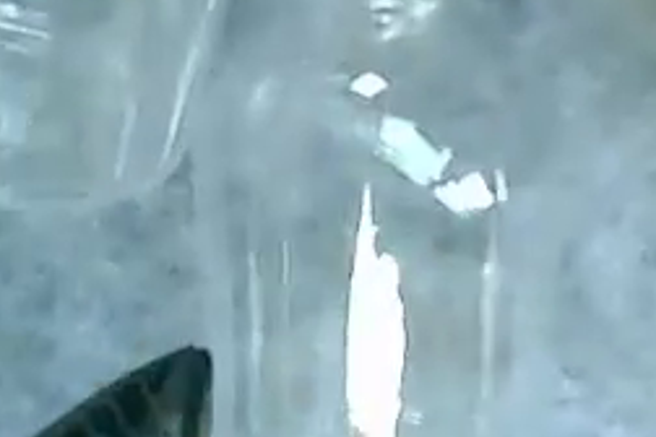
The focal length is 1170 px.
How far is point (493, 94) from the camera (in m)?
0.149
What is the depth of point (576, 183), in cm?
15.5
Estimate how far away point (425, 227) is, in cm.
15.9
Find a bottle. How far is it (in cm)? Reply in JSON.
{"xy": [352, 180], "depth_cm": 15.7}
